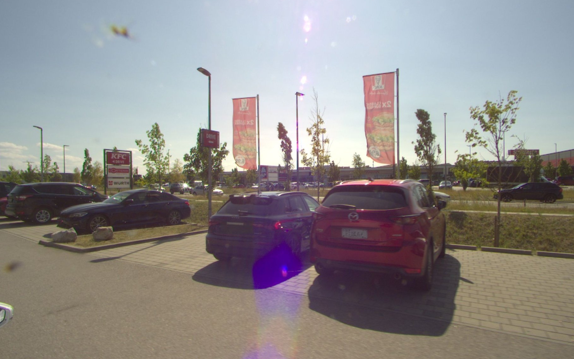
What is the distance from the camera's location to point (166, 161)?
22515 mm

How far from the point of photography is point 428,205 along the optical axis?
18.0 ft

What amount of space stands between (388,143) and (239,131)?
813 centimetres

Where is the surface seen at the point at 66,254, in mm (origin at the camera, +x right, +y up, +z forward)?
(-5052, -1656, 7110)

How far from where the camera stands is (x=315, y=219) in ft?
16.0

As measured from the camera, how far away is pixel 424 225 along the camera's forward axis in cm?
433

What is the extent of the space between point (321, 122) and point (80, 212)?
397 inches

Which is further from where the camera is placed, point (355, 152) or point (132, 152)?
point (355, 152)

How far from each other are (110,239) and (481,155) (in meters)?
12.9

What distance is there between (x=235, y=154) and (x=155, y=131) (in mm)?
8110

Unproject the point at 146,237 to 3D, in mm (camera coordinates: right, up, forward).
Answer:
(-4121, -1657, 9124)

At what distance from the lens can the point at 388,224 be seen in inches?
165

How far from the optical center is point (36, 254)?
7.10 meters

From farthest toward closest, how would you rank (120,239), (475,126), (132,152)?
(132,152) > (475,126) > (120,239)

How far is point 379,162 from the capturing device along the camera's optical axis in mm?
13908

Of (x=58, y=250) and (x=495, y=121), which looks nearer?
(x=58, y=250)

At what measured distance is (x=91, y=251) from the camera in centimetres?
746

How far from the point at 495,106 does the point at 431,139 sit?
9.26m

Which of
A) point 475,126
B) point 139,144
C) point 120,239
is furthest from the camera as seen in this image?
point 139,144

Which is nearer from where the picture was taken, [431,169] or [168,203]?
[168,203]

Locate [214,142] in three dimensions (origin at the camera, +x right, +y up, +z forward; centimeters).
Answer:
(-291, 142, 1254)

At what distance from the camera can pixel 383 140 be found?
46.0 ft

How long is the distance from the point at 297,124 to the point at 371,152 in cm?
732
